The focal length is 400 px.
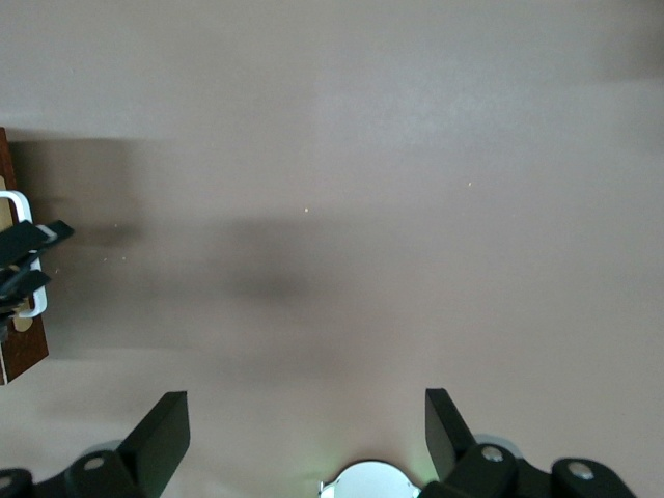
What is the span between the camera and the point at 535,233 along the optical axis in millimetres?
607

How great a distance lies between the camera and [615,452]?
68.2 centimetres

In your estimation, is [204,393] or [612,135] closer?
[612,135]

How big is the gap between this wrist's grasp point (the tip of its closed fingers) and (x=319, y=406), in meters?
0.577

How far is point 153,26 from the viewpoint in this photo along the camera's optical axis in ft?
1.891

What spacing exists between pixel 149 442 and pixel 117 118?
2.039 feet

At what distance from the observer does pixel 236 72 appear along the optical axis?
0.583 m

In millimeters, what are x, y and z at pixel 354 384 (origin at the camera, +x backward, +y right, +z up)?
(-686, 34, -229)

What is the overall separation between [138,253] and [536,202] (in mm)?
632

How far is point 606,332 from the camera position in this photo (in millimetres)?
634

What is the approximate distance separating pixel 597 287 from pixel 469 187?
25.8 cm

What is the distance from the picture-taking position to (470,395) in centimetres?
67.6

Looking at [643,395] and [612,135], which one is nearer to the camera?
[612,135]

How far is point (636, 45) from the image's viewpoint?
0.540 meters

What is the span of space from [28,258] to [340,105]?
44.7 cm

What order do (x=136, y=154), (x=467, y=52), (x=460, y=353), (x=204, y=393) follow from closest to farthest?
(x=467, y=52), (x=136, y=154), (x=460, y=353), (x=204, y=393)

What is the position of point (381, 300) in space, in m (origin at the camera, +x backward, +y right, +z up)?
(-0.648, 0.075, -0.080)

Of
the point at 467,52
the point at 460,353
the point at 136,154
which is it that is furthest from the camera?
the point at 460,353

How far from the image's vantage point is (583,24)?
53.9cm

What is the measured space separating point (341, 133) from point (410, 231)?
0.594ft

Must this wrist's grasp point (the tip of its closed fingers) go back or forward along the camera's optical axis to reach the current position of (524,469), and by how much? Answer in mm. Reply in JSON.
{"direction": "back", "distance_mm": 62}

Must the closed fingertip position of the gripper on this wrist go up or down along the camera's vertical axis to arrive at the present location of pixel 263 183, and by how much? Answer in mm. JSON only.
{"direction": "up", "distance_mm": 164}

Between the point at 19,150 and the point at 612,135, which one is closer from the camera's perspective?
the point at 612,135

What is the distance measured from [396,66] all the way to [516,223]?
0.291 meters

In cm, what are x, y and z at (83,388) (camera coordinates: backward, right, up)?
(-72.6, -45.8, -25.2)

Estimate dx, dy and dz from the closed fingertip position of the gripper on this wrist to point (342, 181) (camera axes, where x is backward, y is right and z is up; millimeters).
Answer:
(-445, 23, 165)

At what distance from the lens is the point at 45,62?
0.598 m
